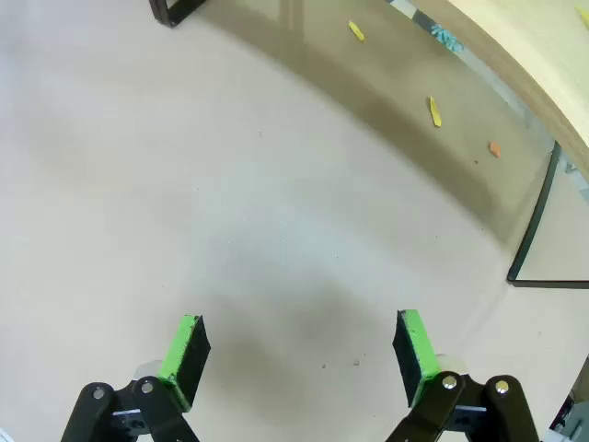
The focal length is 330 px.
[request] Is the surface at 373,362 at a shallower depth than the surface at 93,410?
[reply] No.
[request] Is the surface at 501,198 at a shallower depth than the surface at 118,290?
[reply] No.
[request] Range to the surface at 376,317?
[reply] 25.0 cm.
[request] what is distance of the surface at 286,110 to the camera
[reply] 25.6 cm.
